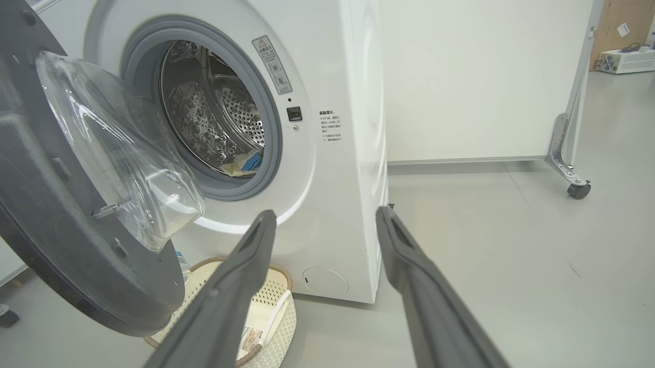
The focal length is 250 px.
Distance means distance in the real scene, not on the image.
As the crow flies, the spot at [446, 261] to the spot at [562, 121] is 65.4 centimeters.
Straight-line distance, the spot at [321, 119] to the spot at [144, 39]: 31.9 centimeters.
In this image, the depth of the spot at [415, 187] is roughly 101.0 centimeters.
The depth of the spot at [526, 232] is 71.9 centimeters.
